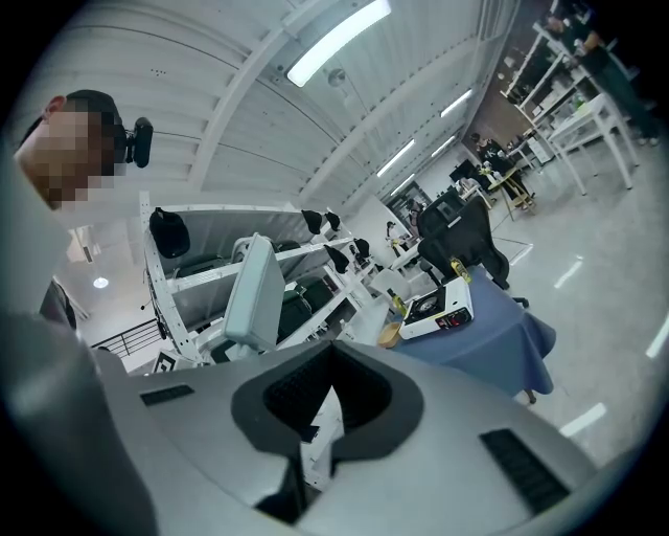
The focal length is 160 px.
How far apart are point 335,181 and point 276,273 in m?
3.534

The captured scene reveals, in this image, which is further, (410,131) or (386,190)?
(386,190)

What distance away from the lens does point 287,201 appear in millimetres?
2579

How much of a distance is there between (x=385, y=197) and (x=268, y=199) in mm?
4160

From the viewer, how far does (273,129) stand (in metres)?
1.454

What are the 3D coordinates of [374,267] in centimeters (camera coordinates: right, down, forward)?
(50.0, 3.9, 196.9)

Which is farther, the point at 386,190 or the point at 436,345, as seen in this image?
the point at 386,190

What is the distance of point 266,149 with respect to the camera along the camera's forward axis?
1.639 metres

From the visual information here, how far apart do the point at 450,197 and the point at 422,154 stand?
5.420 metres

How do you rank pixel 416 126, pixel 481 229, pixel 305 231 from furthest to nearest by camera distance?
pixel 416 126 > pixel 305 231 > pixel 481 229

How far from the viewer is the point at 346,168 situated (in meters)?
3.102

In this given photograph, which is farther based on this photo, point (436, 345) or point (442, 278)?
point (442, 278)

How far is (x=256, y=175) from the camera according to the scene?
6.207 ft

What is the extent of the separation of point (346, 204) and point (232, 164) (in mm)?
3573

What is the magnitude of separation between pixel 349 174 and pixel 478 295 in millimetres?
3658

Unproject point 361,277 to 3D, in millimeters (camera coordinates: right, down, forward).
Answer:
(242, 128, 1469)

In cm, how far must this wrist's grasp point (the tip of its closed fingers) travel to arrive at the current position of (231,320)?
15.4

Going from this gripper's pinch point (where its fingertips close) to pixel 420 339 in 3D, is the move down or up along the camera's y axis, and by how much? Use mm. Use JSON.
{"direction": "down", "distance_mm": 295}

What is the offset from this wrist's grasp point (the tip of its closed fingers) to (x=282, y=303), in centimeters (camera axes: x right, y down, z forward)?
(-29.9, 17.2, 77.2)

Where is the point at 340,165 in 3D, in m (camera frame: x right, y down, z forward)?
(0.098, -1.991, 2.892)

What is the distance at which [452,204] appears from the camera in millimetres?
780

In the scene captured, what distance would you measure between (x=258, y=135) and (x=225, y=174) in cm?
60.6

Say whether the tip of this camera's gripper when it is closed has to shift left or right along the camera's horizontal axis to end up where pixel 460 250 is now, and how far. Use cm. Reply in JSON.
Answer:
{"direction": "right", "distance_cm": 81.7}

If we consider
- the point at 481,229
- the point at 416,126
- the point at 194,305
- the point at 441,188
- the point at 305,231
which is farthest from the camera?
the point at 441,188

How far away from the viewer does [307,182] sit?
2765mm

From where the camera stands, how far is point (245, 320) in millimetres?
191

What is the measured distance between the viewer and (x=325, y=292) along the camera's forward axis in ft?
4.059
